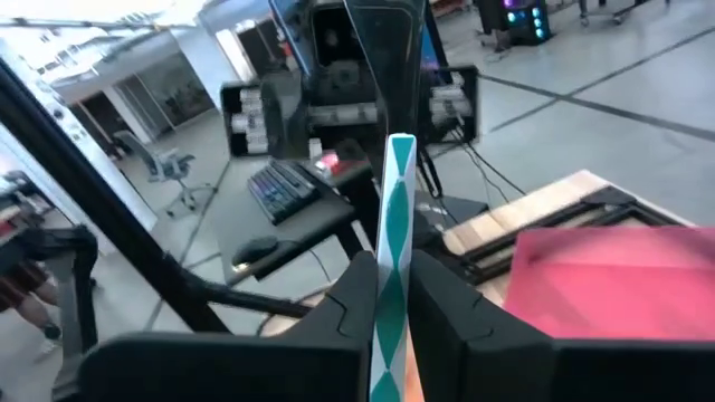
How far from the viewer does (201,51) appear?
191.21 inches

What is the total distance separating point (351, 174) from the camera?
910 millimetres

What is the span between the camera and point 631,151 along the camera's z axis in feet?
7.05

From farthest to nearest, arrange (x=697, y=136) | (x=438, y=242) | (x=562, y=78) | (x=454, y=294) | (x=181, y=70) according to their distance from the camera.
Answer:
1. (x=181, y=70)
2. (x=562, y=78)
3. (x=697, y=136)
4. (x=438, y=242)
5. (x=454, y=294)

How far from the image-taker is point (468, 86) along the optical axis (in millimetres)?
260

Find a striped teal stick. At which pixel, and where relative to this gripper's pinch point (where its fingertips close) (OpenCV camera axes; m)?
(391,268), offset (-0.002, -0.001, -0.016)

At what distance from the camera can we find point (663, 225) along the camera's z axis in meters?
0.56

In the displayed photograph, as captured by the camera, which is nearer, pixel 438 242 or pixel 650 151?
pixel 438 242

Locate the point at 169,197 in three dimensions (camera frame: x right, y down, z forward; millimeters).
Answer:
(-2280, -60, 4363)

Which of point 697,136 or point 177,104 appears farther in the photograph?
point 177,104

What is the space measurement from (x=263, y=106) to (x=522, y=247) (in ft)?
1.64

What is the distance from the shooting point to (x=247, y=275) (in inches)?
34.27

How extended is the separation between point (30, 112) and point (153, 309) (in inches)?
109.53

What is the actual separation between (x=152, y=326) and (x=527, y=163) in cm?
288.1

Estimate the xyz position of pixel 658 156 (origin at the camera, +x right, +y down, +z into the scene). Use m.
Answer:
(1.695, -0.254, 2.018)

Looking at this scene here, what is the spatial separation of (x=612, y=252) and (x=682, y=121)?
234.4 centimetres

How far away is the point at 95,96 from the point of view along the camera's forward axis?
4.57m

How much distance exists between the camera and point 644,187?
74.01 inches
